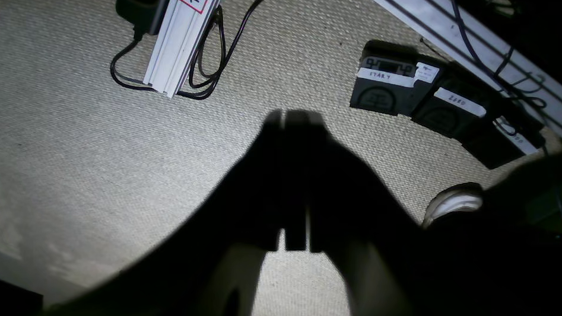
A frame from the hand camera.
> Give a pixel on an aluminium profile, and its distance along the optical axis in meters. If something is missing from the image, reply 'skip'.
(188, 16), 0.509 m
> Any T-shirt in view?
no
